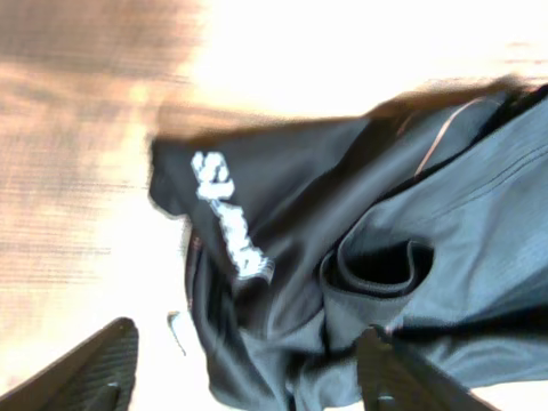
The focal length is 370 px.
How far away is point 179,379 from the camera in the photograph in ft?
0.67

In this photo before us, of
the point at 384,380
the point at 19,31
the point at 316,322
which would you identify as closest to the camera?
the point at 384,380

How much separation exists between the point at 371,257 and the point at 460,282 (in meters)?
0.05

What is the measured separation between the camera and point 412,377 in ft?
0.22

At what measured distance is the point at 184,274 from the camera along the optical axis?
0.17 meters

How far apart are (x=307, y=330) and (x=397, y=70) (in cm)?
10.2

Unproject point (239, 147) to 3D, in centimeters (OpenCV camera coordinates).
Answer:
(-1.2, -2.0, 13.0)

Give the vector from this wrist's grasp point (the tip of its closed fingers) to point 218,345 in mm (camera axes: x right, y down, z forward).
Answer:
(-16, 25, 60)

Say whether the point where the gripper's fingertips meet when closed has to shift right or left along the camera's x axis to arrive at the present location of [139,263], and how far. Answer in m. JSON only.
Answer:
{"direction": "left", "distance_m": 0.052}

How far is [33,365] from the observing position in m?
0.18

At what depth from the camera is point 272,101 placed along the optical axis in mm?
132

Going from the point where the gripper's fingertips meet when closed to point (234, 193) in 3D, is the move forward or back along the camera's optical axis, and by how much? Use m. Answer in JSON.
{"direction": "forward", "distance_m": 0.037}

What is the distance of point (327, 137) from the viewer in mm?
135

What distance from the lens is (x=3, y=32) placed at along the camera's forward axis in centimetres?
10.7

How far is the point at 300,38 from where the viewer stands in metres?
0.12

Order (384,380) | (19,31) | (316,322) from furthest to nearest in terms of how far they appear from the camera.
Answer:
(316,322) > (19,31) > (384,380)

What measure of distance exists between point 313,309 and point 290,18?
0.339ft

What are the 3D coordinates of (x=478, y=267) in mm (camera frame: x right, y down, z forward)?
(85, 26, 159)

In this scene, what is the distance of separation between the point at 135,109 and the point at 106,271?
75 mm

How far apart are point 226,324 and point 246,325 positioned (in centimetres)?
1.3

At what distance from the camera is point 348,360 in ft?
0.51

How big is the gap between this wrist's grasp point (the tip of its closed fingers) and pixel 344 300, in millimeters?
54

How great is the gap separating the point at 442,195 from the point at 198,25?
10.4 cm

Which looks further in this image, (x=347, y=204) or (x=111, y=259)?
(x=111, y=259)

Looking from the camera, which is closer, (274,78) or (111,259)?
(274,78)

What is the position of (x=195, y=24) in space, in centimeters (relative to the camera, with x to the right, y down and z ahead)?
(-2.5, -5.7, 11.5)

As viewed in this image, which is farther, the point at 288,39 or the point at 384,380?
the point at 288,39
